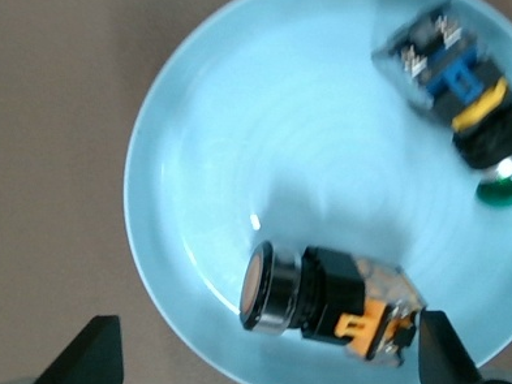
Operator: Please give the horizontal and the vertical move that line up the jaws with the green-capped button @ (476, 107). [inches] Roughly is fine.
Robot: Right: 3 inches, up: 3 inches
Operator: I need the distance from the fingertips to the light blue plate @ (276, 115). [inches] Roughly is fine.
Robot: 3 inches
Operator: Side of the orange switch @ (319, 296) with respect to the end effector: left or right?
Robot: Right
